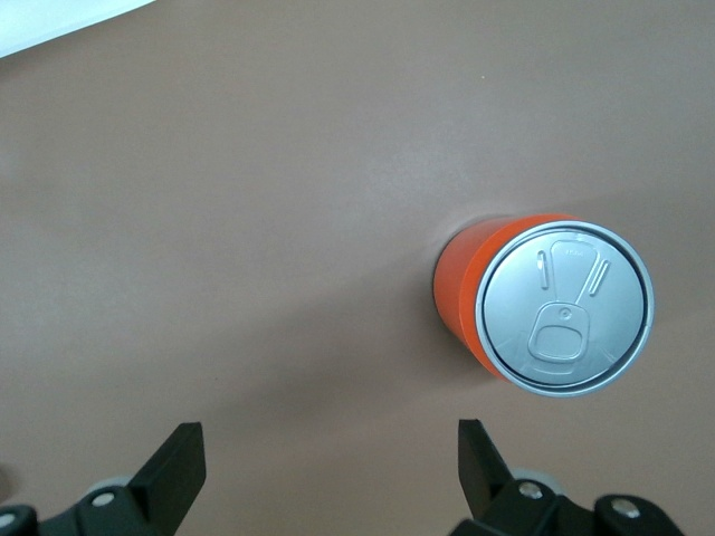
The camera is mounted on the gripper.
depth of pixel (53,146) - 59.8 cm
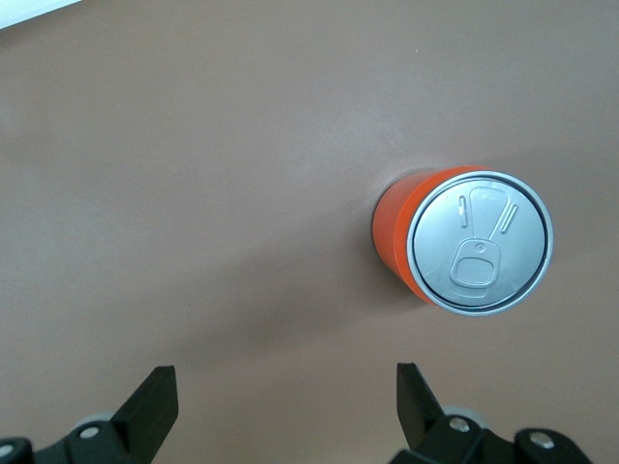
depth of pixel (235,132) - 60.9 cm
